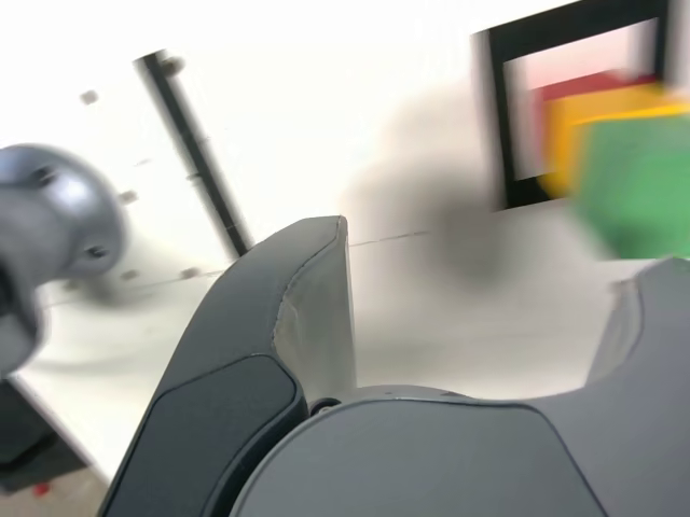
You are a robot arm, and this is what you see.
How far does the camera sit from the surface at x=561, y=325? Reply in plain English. Approximately 31.1 centimeters.
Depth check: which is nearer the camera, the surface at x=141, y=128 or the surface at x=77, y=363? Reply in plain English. Pretty sure it's the surface at x=141, y=128.
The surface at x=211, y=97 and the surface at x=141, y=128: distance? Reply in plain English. My estimate is 5.4 centimeters.
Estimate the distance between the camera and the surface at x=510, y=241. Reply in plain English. The depth is 28.1 centimeters.
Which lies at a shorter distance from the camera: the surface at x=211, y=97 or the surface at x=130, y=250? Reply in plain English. Looks like the surface at x=211, y=97.
